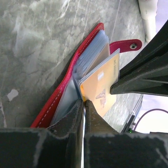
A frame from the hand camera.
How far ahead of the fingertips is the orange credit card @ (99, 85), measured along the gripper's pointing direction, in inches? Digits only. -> 0.6
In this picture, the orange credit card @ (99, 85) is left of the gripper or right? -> right
